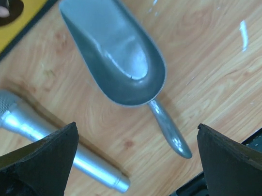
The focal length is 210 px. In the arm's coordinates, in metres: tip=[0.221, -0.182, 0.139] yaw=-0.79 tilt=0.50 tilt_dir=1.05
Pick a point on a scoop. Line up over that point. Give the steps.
Scoop: pixel (119, 53)
Spot straight below the gripper: (150, 84)
Error right in the image ≈ -0.038 m
Error up in the image ≈ 0.032 m
Image right, in the arm's axes = (cos(yaw), sin(yaw)) = (cos(-0.79), sin(-0.79)) = (0.704, -0.710)
Image up, in the arm's axes = (-sin(yaw), cos(yaw)) = (0.710, 0.704)
Move = error right × image right + error up × image up = -0.038 × (0.704, -0.710) + 0.032 × (0.710, 0.704) = (-0.004, 0.050) m
Goal = tip + move = (0.221, -0.182) + (-0.004, 0.050) = (0.217, -0.132) m
Length of the move = √((-0.004)² + 0.050²) = 0.050 m
Lined up before the move (within 0.02 m)? 0.050 ≥ 0.02, so no
